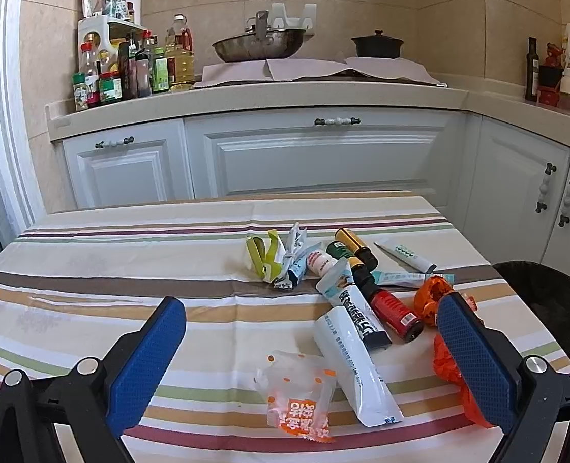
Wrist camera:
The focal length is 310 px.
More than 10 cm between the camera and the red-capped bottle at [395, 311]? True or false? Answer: true
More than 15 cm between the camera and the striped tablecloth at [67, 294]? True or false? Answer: true
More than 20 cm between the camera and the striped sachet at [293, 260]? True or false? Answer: true
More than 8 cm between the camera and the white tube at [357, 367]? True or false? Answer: true
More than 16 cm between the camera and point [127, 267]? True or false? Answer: true
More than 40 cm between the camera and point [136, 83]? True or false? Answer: true
